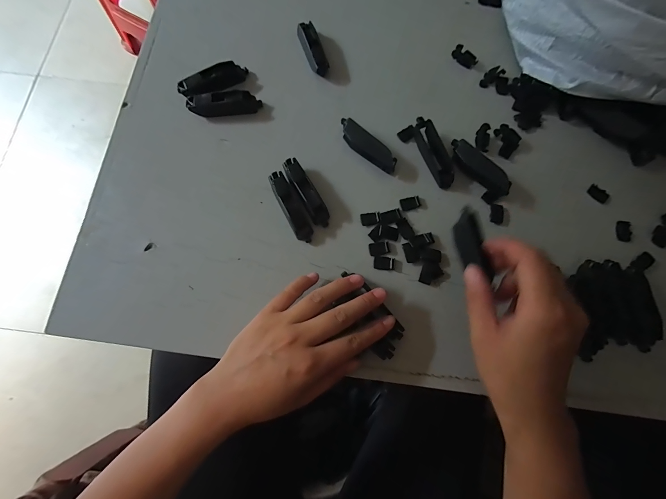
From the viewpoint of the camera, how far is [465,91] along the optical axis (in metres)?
0.333

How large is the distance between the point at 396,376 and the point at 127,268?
0.271 m

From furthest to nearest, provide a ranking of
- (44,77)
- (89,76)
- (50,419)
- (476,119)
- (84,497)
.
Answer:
(89,76), (44,77), (50,419), (476,119), (84,497)

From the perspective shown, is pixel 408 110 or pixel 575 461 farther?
pixel 408 110

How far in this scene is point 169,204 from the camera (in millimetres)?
295

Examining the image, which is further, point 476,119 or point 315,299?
point 476,119

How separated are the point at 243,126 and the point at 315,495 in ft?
1.623

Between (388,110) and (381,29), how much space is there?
109 millimetres

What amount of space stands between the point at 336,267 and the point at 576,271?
0.746ft

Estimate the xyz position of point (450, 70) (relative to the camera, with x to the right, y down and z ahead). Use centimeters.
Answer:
(13.4, -20.5, 33.6)

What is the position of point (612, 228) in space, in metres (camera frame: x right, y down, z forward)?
(0.283, -0.022, 0.298)

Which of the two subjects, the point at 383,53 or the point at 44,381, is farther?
the point at 44,381

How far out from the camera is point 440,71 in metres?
0.336

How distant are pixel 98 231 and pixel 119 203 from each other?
3.3 cm

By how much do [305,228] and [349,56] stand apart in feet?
0.692

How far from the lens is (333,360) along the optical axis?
0.226 m

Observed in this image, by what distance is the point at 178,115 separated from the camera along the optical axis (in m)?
0.306

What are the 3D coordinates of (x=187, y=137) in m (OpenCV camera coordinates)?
(-0.151, -0.117, 0.305)

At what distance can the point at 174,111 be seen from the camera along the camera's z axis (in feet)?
1.007

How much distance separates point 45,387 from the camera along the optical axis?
0.789 m

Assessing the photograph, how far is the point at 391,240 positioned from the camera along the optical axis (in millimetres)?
292

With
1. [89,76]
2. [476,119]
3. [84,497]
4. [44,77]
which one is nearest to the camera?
[84,497]

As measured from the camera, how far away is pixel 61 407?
2.573 feet
